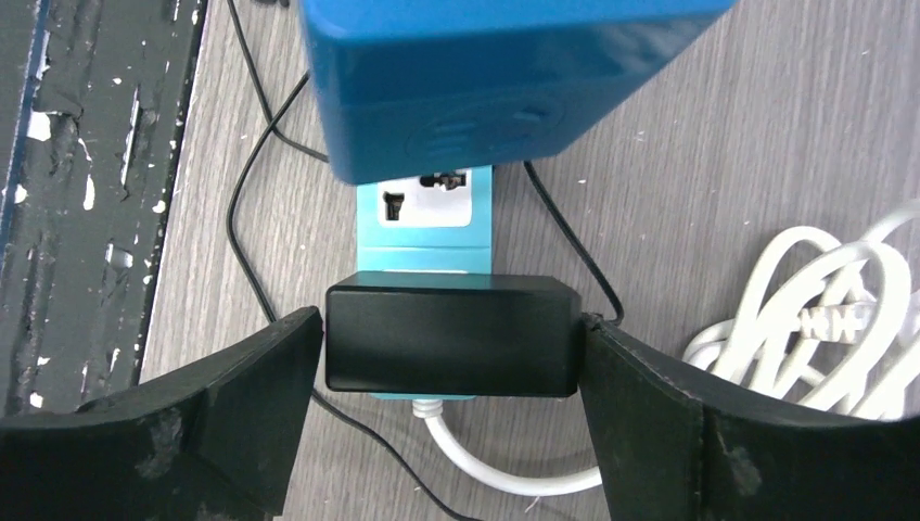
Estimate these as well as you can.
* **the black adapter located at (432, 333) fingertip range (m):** 0.025
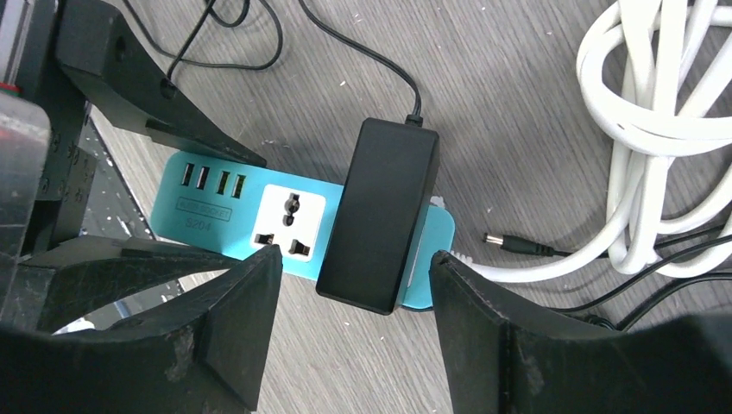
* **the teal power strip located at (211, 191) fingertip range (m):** 0.092
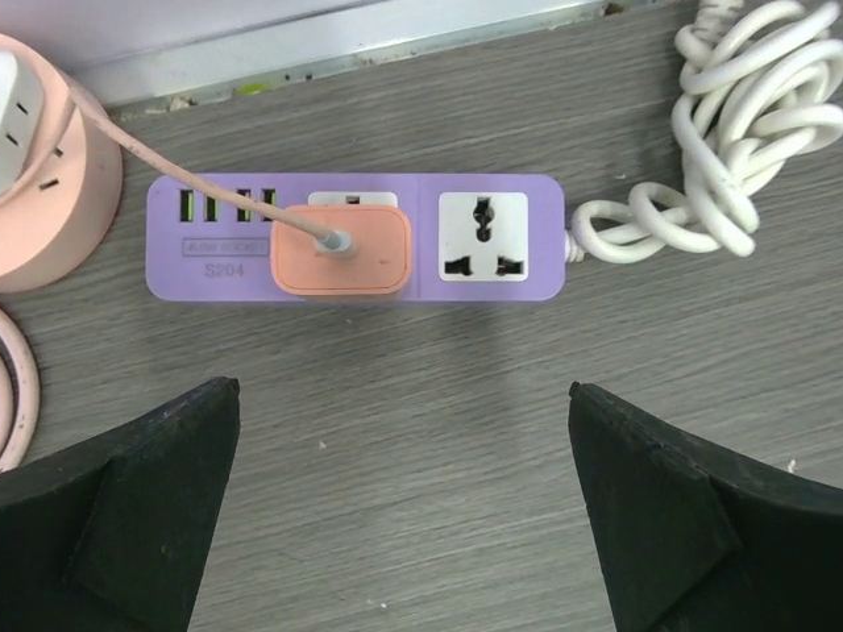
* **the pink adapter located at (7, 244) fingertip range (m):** 0.168
